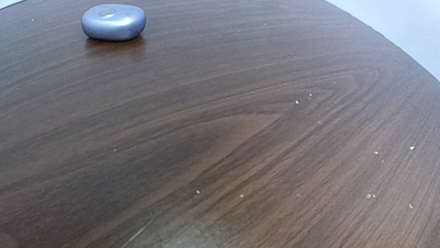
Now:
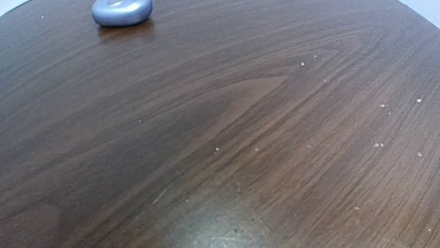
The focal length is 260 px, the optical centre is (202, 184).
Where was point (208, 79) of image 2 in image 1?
[194, 110]
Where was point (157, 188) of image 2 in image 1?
[127, 232]
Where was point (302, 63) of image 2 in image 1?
[296, 101]
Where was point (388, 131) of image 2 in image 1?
[381, 181]
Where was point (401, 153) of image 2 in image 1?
[392, 205]
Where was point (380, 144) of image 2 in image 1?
[372, 195]
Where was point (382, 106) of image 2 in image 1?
[375, 153]
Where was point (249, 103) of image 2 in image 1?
[237, 142]
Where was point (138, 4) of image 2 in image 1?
[131, 19]
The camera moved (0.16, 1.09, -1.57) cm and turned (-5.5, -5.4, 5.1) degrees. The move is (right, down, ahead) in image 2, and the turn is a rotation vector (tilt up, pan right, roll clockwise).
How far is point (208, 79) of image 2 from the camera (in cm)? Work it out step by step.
In image 1: (194, 110)
Lens distortion: too large to triangulate
Depth ≈ 17.6 cm
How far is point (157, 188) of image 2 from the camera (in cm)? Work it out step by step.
In image 1: (127, 232)
Lens distortion: small
With the camera's turn undone = (127, 232) rotated by (5.5, 5.4, -5.1) degrees = (157, 211)
Disparity in y = 211 - 188 = 23 px
Pixels from centre = 211 - 184 = 27 px
Depth = (focal length × move down - pixels from centre × move ahead) / disparity = (260 × 1.09 - 27 × (-1.57)) / 23 = (283.4 - (-42.39)) / 23 = 325.79 / 23 = 14.2 cm
